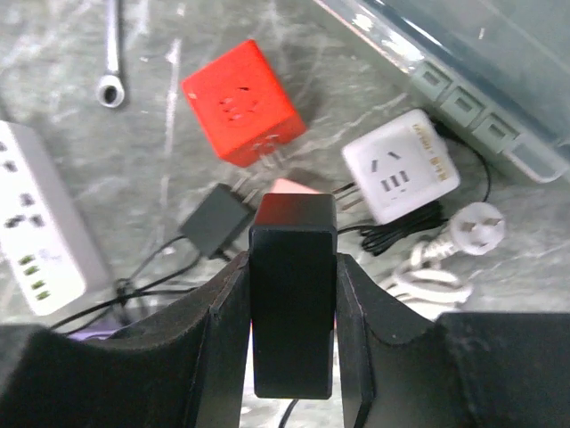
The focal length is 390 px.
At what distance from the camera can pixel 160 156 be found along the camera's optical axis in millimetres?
329

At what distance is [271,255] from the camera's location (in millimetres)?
131

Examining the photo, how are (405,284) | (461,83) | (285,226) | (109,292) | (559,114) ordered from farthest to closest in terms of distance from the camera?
(109,292) > (405,284) > (461,83) > (559,114) > (285,226)

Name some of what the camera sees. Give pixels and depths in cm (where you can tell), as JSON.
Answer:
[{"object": "pink block", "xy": [292, 185]}, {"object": "black plug", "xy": [293, 294], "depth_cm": 13.3}, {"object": "clear box", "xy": [550, 80]}, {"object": "purple power strip", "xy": [92, 334]}]

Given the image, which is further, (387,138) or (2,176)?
(2,176)

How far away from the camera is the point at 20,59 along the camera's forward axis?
1.164 feet

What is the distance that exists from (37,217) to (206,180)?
0.437 ft

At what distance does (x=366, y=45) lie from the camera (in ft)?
0.66

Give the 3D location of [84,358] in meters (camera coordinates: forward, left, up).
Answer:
(0.044, 0.022, -0.016)

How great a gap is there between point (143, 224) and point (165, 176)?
4.3cm

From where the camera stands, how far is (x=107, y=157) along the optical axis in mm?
338

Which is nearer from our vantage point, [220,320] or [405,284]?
[220,320]

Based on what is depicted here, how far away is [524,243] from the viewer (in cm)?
27.3

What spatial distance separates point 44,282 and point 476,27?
33.6 cm

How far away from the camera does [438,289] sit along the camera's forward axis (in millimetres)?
255

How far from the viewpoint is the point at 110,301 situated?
33.4 cm

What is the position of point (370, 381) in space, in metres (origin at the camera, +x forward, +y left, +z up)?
(0.060, -0.014, -0.026)

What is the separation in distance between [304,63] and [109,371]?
29.5cm
